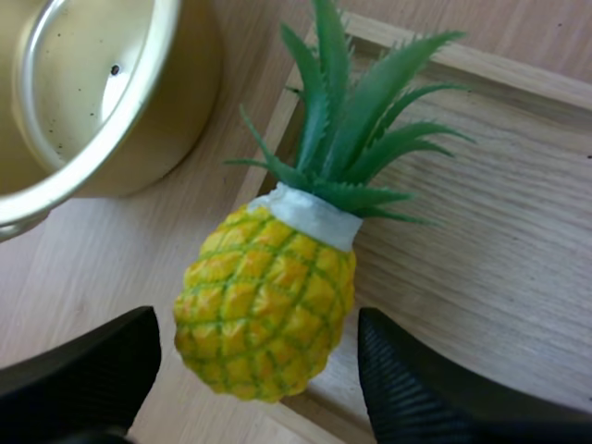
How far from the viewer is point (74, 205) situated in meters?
0.205

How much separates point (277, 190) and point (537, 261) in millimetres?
103

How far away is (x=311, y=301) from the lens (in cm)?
10.7

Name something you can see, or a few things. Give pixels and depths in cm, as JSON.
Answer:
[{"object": "green leaves", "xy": [351, 129], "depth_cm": 11.1}]

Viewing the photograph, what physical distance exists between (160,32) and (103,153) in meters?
0.041

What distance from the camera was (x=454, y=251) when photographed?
143 mm

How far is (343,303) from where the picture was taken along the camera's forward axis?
0.385 feet

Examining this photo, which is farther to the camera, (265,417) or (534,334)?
(265,417)

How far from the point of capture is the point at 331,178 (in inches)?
4.43

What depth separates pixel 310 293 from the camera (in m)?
0.107

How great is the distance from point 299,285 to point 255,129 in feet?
0.322

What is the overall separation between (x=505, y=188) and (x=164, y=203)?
16.0cm

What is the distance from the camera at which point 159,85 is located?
0.113 metres

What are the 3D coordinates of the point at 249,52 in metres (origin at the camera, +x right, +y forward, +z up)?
(-0.024, 0.178, 0.087)

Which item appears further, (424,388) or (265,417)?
(265,417)

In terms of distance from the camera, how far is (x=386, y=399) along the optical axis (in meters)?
0.087

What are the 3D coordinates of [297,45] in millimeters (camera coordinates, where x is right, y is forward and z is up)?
(0, 109, 55)

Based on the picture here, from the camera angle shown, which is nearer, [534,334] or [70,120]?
[534,334]
